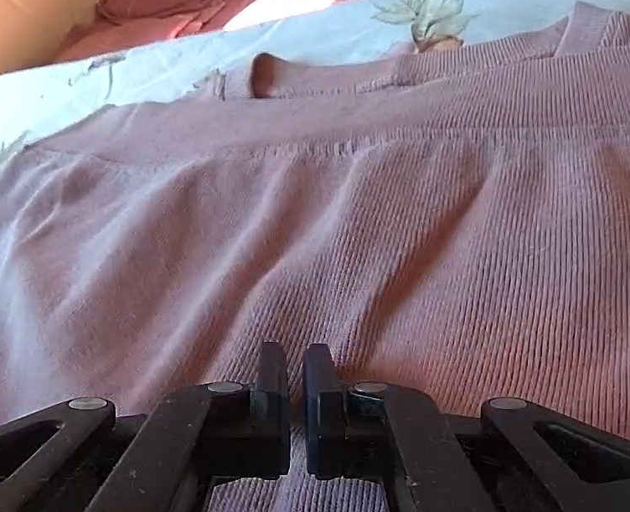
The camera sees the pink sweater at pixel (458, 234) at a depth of 19.2 cm.
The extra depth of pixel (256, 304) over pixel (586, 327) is 4.2 cm.
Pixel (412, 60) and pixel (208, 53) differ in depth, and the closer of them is pixel (412, 60).
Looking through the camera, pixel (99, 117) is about 34.8 cm away.
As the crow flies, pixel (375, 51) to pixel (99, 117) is 16.8 cm.
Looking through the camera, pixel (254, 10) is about 120.9 cm away.
